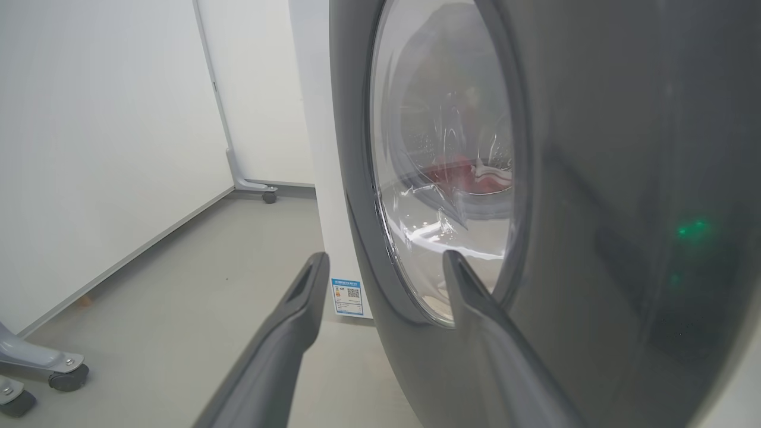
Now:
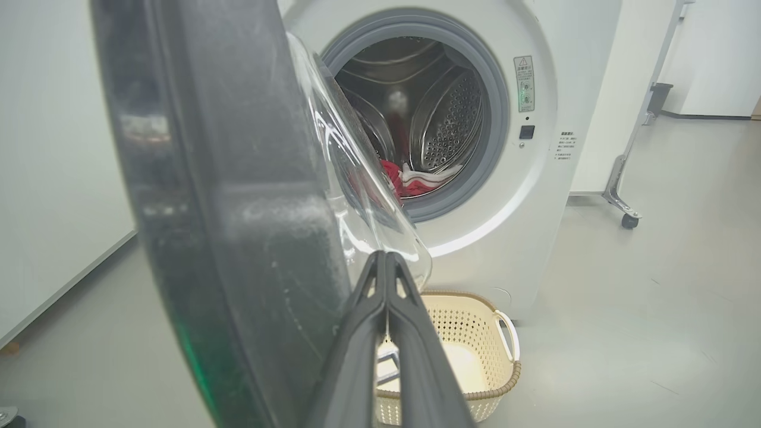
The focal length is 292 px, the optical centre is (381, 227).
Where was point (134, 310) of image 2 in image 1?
[190, 291]
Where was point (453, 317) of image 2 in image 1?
hidden
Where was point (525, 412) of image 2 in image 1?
out of view
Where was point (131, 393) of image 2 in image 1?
[177, 371]
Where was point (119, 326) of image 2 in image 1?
[175, 303]
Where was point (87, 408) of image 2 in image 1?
[134, 380]
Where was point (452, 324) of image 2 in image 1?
hidden
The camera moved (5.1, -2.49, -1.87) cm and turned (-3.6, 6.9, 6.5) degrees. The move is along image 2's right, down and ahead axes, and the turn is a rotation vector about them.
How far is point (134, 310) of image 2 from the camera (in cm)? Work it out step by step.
Match in image 1: (190, 291)
Lens distortion: too large to triangulate
Depth ≈ 58.2 cm
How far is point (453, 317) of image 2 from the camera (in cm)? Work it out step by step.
Match in image 1: hidden, so can't triangulate
Depth ≈ 57.2 cm
